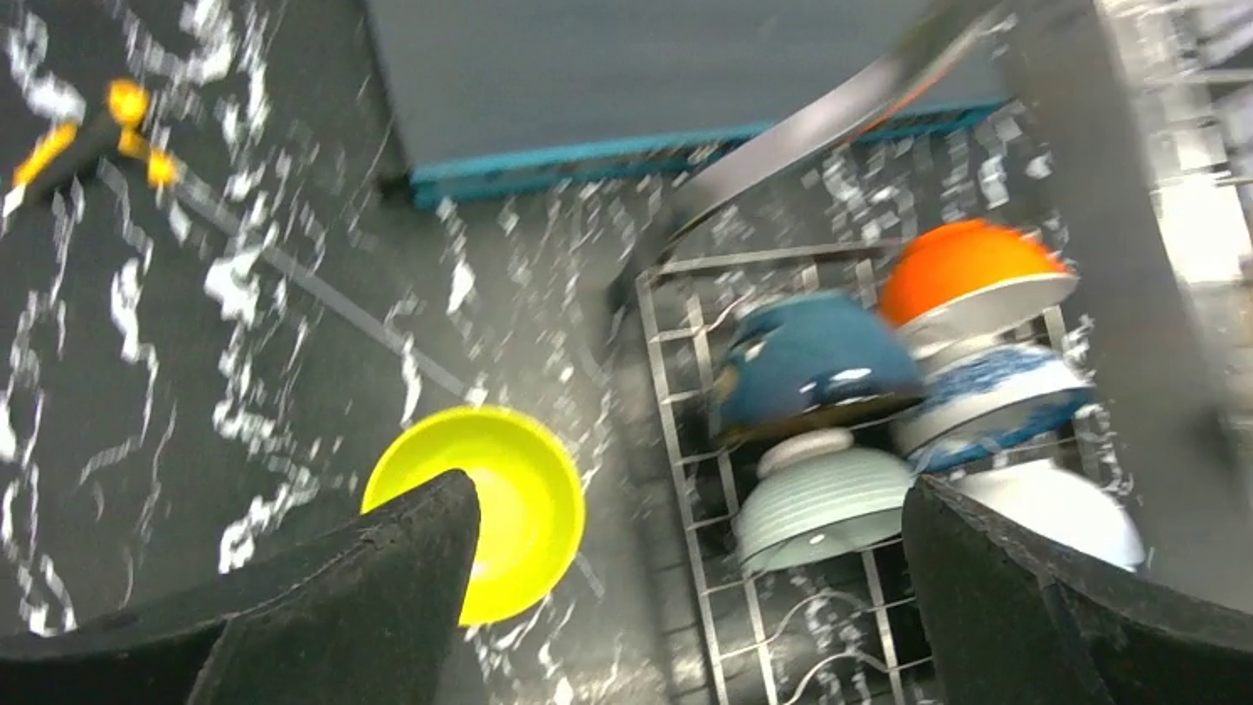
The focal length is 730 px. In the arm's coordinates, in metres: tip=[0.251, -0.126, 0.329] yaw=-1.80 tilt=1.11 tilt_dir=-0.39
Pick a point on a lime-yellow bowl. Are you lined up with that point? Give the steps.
Lime-yellow bowl: at (488, 441)
Going straight down, the gripper lands at: (537, 528)
Offset right in the image ≈ -0.031 m
Offset up in the image ≈ 0.048 m
Image right, in the arm's axes = (cos(yaw), sin(yaw)) = (cos(-1.80), sin(-1.80)) = (-0.227, -0.974)
Image up, in the arm's axes = (-sin(yaw), cos(yaw)) = (0.974, -0.227)
Move = offset right × image right + offset up × image up = -0.031 × (-0.227, -0.974) + 0.048 × (0.974, -0.227) = (0.054, 0.019) m
Goal = tip + move = (0.251, -0.126) + (0.054, 0.019) = (0.305, -0.107) m
Length of the move = √(0.054² + 0.019²) = 0.057 m
Lined up (within 0.02 m)? 0.057 ≥ 0.02, so no
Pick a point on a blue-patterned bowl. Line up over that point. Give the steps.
Blue-patterned bowl: at (819, 371)
Going straight down, the gripper lands at: (537, 528)
Offset right in the image ≈ 0.121 m
Offset up in the image ≈ 0.074 m
Image right, in the arm's axes = (cos(yaw), sin(yaw)) = (cos(-1.80), sin(-1.80)) = (-0.227, -0.974)
Image up, in the arm's axes = (-sin(yaw), cos(yaw)) = (0.974, -0.227)
Move = offset right × image right + offset up × image up = 0.121 × (-0.227, -0.974) + 0.074 × (0.974, -0.227) = (0.045, -0.135) m
Goal = tip + move = (0.251, -0.126) + (0.045, -0.135) = (0.296, -0.261) m
Length of the move = √(0.045² + (-0.135)²) = 0.142 m
Already lined up (within 0.02 m)? 0.142 ≥ 0.02, so no
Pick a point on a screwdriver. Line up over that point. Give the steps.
Screwdriver: at (76, 147)
Going straight down, the gripper lands at: (537, 528)
Offset right in the image ≈ -0.260 m
Offset up in the image ≈ 0.202 m
Image right, in the arm's axes = (cos(yaw), sin(yaw)) = (cos(-1.80), sin(-1.80)) = (-0.227, -0.974)
Image up, in the arm's axes = (-sin(yaw), cos(yaw)) = (0.974, -0.227)
Move = offset right × image right + offset up × image up = -0.260 × (-0.227, -0.974) + 0.202 × (0.974, -0.227) = (0.256, 0.207) m
Goal = tip + move = (0.251, -0.126) + (0.256, 0.207) = (0.507, 0.081) m
Length of the move = √(0.256² + 0.207²) = 0.329 m
Already lined up (within 0.02 m)? 0.329 ≥ 0.02, so no
